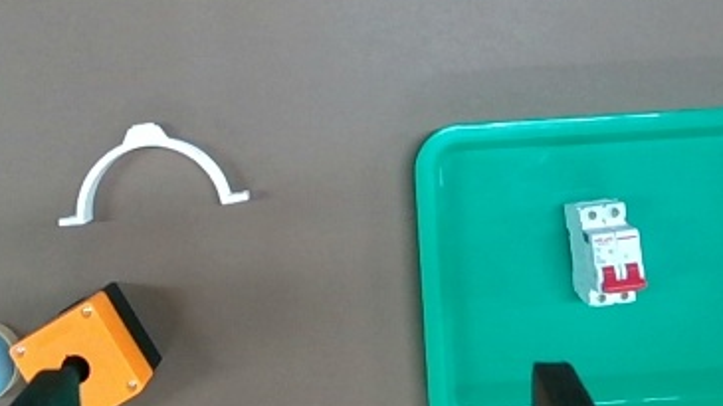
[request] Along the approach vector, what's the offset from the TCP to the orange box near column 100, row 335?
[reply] Something like 381 mm.
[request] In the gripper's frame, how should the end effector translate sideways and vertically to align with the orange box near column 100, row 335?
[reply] Shift 174 mm to the left and 158 mm down.
